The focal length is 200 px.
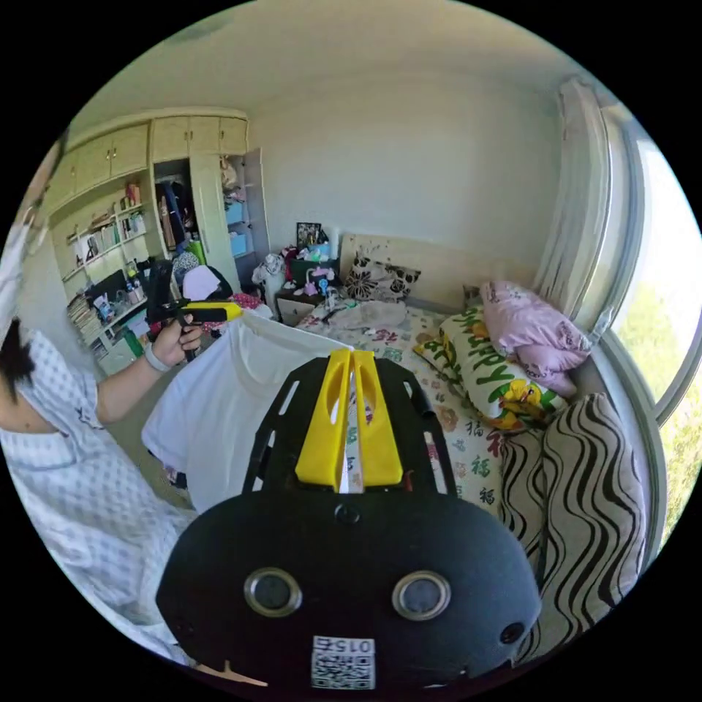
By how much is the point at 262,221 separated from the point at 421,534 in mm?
2825

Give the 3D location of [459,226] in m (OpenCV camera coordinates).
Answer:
(0.871, -1.051, 1.332)

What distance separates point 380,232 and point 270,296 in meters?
1.223

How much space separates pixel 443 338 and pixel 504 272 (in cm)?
90.1

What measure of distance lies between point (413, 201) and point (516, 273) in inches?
40.96

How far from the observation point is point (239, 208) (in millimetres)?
1931

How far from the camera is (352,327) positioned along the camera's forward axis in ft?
4.783

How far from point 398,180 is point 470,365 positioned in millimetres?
1576

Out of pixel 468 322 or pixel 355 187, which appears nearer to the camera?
pixel 468 322

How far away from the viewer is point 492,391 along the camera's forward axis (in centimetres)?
71.2

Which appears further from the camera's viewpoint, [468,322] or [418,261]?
[418,261]

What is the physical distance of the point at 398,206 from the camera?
1.449 m

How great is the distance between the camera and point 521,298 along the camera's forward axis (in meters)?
0.876

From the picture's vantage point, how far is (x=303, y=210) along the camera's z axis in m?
1.789

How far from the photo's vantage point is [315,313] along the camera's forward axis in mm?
1630

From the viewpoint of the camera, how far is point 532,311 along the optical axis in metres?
0.757

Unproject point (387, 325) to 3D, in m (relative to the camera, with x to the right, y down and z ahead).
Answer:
(0.254, -0.228, 1.451)

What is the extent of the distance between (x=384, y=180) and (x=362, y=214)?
370 mm

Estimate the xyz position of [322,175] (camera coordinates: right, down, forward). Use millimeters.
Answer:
(-278, -1732, 1503)

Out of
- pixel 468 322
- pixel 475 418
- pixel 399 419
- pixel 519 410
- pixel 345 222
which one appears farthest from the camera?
pixel 345 222

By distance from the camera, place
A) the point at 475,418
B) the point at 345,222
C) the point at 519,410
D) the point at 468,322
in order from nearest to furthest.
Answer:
the point at 519,410 → the point at 475,418 → the point at 468,322 → the point at 345,222

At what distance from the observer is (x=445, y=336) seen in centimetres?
116.6

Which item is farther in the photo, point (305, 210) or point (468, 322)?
point (305, 210)
